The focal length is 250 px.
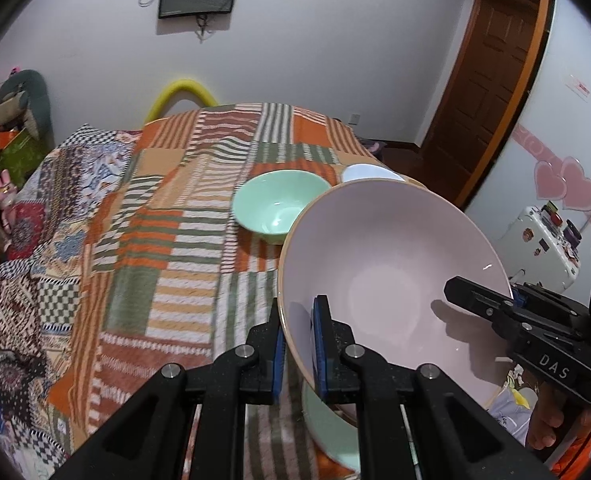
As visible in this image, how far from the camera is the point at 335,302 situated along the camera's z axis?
0.472 ft

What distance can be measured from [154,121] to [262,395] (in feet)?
2.911

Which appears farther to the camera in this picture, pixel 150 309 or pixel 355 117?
pixel 355 117

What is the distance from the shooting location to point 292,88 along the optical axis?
4.546 feet

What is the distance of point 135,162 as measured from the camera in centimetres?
53.9

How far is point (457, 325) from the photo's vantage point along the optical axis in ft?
0.456

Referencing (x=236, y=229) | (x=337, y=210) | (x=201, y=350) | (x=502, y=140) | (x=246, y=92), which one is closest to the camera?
(x=337, y=210)

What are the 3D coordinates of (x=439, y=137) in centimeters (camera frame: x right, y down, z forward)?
(133.1, -95.6, 184.1)

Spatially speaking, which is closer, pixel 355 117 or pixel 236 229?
pixel 236 229

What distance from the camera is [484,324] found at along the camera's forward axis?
0.125m

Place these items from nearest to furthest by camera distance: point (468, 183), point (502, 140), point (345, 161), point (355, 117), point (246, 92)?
point (345, 161), point (502, 140), point (468, 183), point (246, 92), point (355, 117)

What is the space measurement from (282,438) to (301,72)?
1.706 metres

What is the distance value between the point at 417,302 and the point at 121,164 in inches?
30.96

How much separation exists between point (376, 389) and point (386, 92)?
212.4cm

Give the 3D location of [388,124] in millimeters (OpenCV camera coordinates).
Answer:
(828, -1037, 1904)

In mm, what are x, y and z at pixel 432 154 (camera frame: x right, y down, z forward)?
(1306, -822, 1968)

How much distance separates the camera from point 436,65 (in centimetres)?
148.4

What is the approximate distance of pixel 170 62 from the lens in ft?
3.142

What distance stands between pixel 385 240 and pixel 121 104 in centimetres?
158.1

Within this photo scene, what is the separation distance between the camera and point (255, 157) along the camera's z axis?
544 mm

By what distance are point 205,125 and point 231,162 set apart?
24.7 centimetres

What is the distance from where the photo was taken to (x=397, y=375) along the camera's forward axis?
0.219 ft
